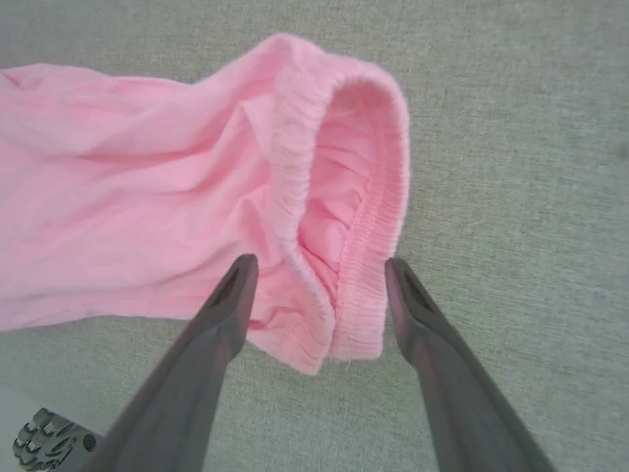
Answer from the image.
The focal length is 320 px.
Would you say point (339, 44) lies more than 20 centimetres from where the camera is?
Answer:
No
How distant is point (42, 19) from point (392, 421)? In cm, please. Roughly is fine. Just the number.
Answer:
32
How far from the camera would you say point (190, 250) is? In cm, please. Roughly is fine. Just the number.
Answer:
15
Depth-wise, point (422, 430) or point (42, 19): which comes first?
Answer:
point (422, 430)
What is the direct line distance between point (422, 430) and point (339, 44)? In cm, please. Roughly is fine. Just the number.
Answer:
18
